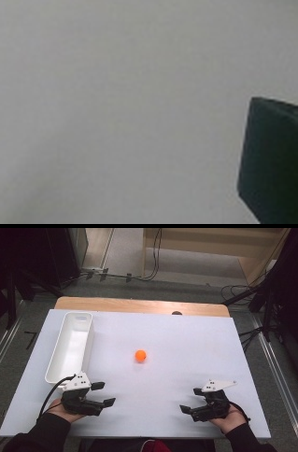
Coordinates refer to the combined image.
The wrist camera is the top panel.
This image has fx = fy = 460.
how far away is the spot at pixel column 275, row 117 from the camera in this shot 4.0 inches
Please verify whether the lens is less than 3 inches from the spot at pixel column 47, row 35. no
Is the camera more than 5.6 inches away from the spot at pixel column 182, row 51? yes
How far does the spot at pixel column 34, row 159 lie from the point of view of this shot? 6.4 inches
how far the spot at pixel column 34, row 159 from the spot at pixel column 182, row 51 3.8 inches
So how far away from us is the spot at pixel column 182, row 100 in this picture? 8.2 inches
